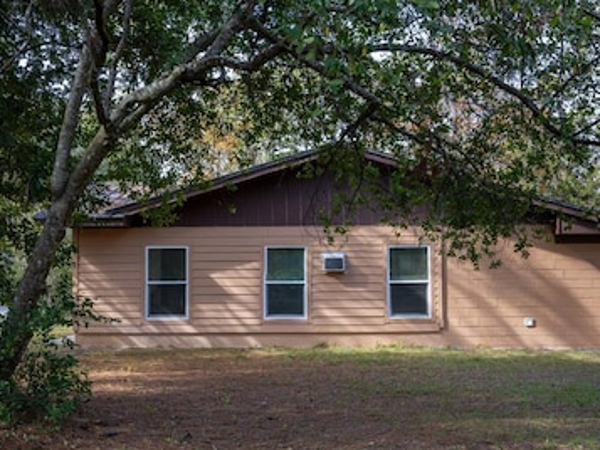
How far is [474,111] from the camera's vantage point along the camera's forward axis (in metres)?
7.70

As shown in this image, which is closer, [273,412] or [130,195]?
[273,412]

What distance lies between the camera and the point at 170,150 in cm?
874

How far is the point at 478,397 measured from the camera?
28.0 ft

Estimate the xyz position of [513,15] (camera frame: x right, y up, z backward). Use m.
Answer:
(1.36, 1.33, -5.01)

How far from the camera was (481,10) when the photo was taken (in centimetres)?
499

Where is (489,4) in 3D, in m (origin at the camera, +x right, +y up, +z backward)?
(1.18, 1.37, -4.87)

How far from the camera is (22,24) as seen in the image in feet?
23.7

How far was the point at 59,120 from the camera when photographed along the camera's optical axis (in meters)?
7.82

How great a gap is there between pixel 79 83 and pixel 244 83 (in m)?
1.81

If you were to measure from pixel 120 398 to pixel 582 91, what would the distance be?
18.2 ft

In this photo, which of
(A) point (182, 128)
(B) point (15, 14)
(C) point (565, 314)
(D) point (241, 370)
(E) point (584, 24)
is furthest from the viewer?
(C) point (565, 314)

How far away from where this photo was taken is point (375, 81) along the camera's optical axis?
6.87 m

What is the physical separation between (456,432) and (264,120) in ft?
11.9

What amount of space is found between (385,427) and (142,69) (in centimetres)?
445

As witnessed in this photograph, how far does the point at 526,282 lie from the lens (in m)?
13.9

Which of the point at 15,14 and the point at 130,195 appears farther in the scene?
the point at 130,195

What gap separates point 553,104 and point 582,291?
875cm

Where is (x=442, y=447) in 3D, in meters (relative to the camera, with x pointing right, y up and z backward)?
(1.11, -1.72, -5.99)

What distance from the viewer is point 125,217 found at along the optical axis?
538 inches

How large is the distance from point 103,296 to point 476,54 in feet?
31.3

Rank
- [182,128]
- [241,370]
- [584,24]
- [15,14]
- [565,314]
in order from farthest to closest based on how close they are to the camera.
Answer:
[565,314] → [241,370] → [182,128] → [15,14] → [584,24]

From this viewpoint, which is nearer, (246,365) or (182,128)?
(182,128)
